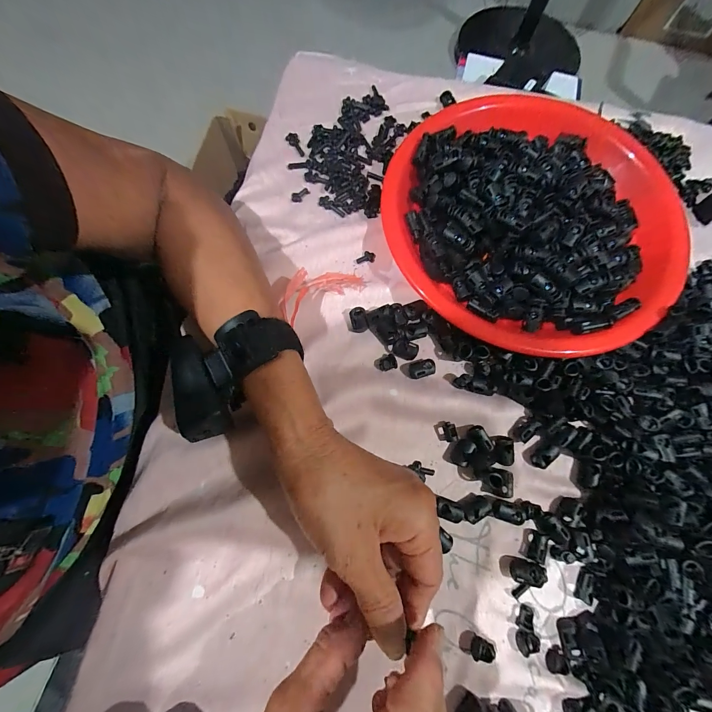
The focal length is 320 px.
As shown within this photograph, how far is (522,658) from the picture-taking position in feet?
0.690

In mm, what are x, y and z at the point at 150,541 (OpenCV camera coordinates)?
(-138, 125, 213)

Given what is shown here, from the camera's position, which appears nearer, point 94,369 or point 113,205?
point 113,205

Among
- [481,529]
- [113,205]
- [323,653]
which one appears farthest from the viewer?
[481,529]

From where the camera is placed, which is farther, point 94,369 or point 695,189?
point 695,189

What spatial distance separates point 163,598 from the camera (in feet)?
0.705

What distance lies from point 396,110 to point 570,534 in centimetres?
41.3

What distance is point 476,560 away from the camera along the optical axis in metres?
0.228

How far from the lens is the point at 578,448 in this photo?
0.242 m

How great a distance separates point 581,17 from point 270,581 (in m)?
1.674

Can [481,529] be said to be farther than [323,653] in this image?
Yes

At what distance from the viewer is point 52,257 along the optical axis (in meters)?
0.253

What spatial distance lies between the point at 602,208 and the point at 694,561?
26.9cm

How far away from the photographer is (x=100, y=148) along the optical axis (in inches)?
7.74

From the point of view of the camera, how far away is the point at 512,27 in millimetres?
963

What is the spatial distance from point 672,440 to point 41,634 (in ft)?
1.718

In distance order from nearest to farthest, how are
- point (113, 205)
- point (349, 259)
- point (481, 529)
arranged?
1. point (113, 205)
2. point (481, 529)
3. point (349, 259)

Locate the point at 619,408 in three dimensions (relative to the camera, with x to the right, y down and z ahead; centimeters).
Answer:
(20.4, 4.1, 24.6)

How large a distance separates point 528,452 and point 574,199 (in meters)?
0.210

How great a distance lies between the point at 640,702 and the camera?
0.625 ft

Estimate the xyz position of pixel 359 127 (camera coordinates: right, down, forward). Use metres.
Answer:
(0.004, -0.234, 0.325)

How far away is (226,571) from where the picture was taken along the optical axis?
22.0 cm

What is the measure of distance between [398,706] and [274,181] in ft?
1.232
